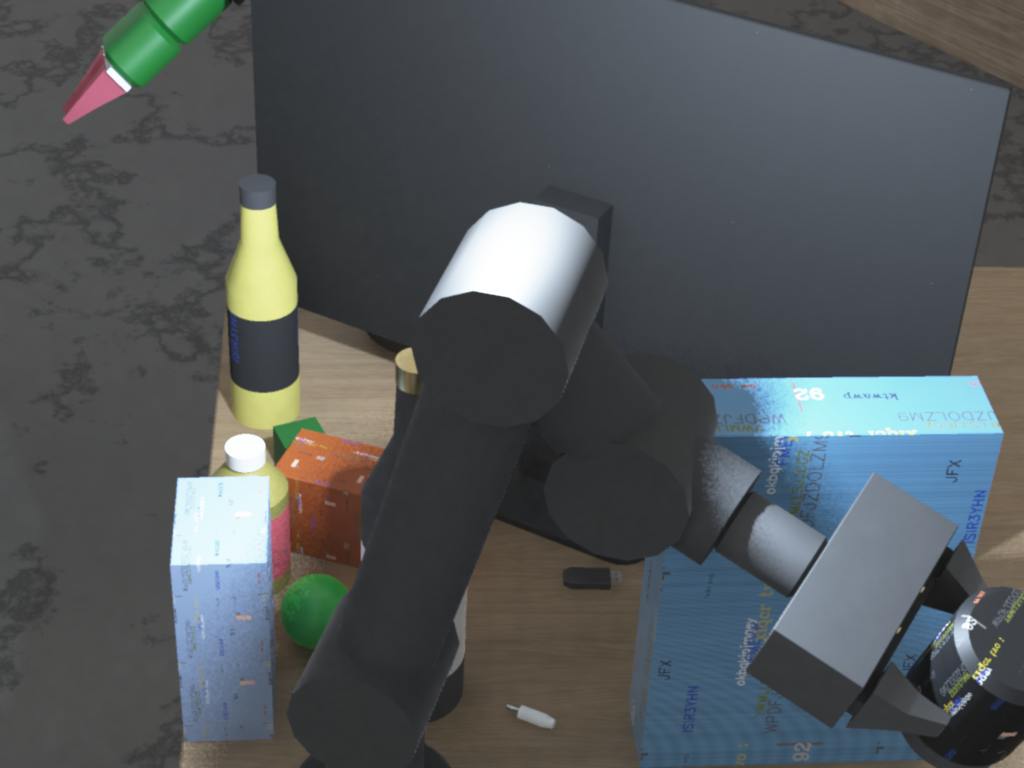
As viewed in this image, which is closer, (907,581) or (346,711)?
(907,581)

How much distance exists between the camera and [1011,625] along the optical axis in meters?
1.090

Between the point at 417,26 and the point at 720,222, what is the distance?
0.917ft

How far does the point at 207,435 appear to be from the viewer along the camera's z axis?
3225mm

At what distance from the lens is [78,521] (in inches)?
119.46

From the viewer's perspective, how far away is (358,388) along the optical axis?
1753mm

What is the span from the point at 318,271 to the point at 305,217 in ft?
0.170

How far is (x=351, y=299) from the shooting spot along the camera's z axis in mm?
1676

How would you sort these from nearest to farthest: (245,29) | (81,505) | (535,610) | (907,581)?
1. (907,581)
2. (535,610)
3. (81,505)
4. (245,29)

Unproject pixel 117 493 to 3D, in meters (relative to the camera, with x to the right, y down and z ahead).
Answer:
(-0.630, 0.175, 3.093)

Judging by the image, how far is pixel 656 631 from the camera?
1.316 m

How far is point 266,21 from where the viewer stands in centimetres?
156.3

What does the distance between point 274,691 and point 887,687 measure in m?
0.518

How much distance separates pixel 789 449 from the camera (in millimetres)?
1230

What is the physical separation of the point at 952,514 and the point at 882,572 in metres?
0.169

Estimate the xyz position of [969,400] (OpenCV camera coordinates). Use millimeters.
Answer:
(298, 11, 1262)

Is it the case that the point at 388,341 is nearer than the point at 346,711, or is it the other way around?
the point at 346,711
